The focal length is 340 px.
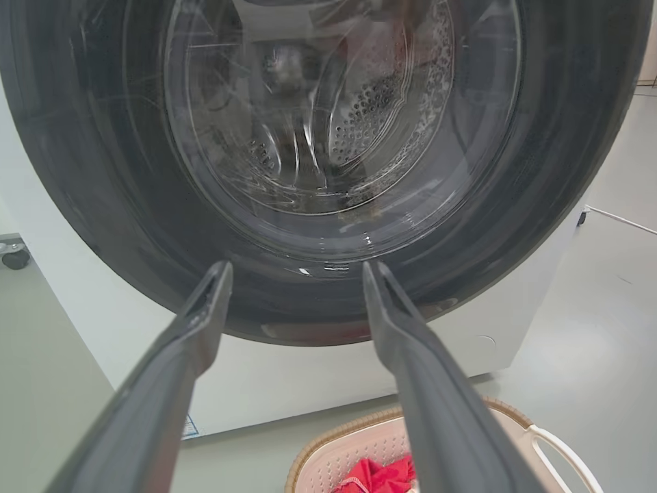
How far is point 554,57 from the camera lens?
29.7 cm

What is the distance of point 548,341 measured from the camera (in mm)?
749

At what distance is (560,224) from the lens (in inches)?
16.05

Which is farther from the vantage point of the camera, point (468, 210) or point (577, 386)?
point (577, 386)

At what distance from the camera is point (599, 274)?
93.0cm

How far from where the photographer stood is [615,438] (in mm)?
574

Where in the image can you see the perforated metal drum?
[363,116]

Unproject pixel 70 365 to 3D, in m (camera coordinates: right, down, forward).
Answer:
(-0.490, 0.226, 0.574)

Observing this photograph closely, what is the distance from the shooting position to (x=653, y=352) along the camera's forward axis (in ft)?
2.428

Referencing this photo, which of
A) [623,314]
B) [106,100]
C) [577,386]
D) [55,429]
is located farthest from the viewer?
[623,314]

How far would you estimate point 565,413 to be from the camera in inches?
23.84

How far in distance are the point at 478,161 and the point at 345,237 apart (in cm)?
15.3

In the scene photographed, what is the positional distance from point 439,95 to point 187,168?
246mm

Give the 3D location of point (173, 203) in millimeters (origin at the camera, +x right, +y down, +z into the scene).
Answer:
(-136, -39, 285)

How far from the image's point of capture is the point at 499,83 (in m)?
0.321

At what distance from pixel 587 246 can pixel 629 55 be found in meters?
0.915

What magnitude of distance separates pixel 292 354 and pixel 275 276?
13.7 centimetres

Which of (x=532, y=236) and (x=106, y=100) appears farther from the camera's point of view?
(x=532, y=236)
